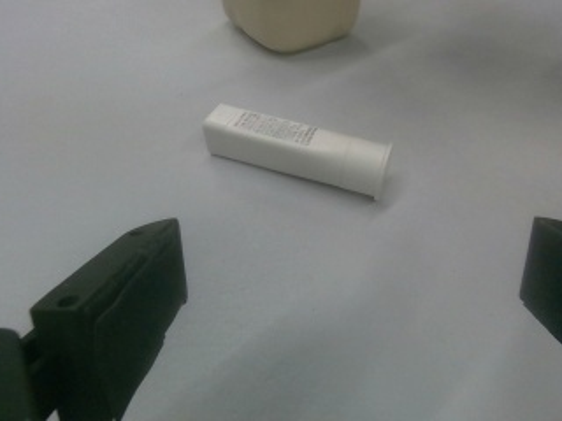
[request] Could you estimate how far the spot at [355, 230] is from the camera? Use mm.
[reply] Around 168 mm.
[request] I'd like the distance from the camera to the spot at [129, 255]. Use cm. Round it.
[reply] 8 cm.
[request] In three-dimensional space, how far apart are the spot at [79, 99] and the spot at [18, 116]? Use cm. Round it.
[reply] roughly 3 cm
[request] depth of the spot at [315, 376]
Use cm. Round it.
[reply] Maybe 13 cm.
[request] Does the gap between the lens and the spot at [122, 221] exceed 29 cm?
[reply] No
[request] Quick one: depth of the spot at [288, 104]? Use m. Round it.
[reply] The spot at [288, 104] sits about 0.23 m away.
